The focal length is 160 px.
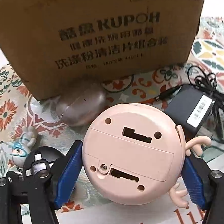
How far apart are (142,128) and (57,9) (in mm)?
117

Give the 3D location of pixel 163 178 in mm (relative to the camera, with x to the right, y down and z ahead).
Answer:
(28, 37, 79)

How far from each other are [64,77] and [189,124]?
0.147 meters

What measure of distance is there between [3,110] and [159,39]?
0.820ft

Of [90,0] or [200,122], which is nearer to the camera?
[90,0]

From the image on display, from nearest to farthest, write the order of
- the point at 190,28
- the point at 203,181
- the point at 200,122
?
the point at 203,181 < the point at 200,122 < the point at 190,28

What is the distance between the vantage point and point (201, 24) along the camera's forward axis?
0.272 meters

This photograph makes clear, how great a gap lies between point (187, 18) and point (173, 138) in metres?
0.140

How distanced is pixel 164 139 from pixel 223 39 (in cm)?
30.1

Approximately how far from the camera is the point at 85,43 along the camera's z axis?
0.145 metres

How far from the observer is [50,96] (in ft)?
0.658

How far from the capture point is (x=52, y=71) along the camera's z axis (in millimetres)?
164

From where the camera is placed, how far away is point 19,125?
0.190m

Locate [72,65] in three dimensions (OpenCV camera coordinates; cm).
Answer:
(-4.4, -5.1, 16.6)

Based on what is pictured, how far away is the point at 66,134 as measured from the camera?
0.579 feet

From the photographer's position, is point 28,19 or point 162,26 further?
point 162,26

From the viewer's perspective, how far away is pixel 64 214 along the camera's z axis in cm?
12.9

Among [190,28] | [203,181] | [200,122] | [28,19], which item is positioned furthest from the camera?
[190,28]

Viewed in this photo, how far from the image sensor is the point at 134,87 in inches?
7.78

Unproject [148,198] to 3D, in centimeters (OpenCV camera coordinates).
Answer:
(2.0, 5.0, 7.9)

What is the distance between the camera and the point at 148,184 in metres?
0.080

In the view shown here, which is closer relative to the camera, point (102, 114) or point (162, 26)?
point (102, 114)

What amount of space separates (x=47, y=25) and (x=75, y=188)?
0.516ft
